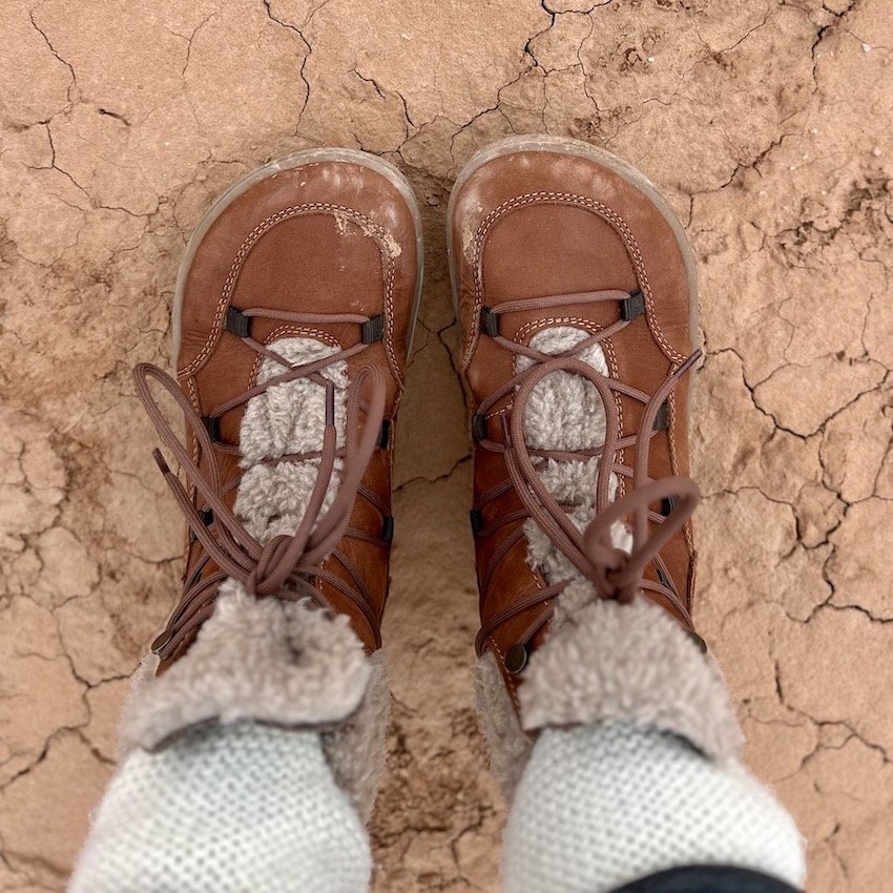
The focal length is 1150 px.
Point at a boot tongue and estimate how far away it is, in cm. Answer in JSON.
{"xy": [567, 431], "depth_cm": 45.3}
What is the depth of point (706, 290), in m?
0.488
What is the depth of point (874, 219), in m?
0.484
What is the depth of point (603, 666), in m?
0.359
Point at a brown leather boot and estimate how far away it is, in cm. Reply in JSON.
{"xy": [284, 443], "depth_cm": 45.6}
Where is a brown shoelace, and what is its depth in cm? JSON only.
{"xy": [541, 501], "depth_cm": 42.6}
